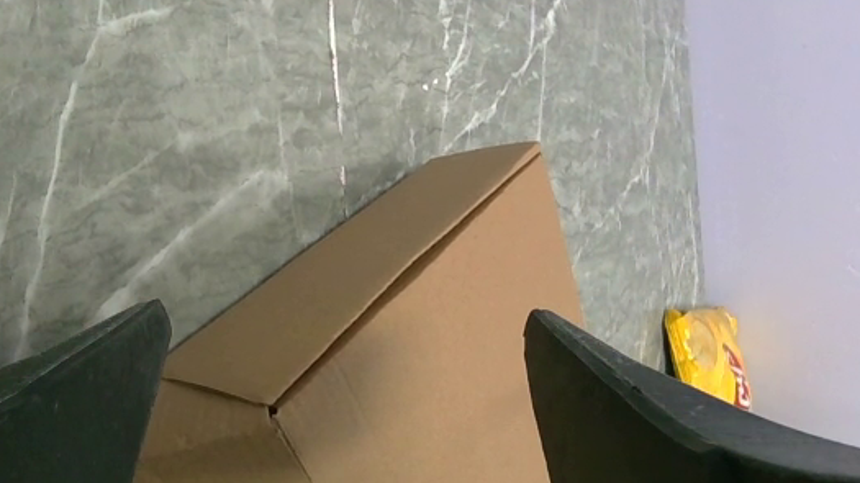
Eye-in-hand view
the cardboard at (343, 477) fingertip range (millimetres):
57
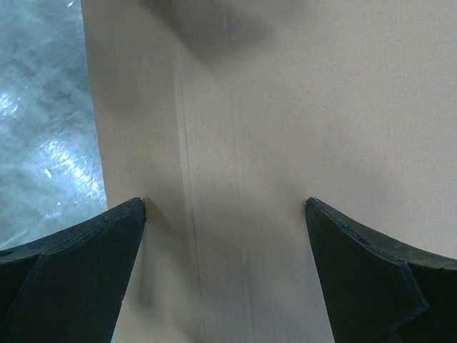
the cardboard at (240, 110) fingertip range (millimetres):
51
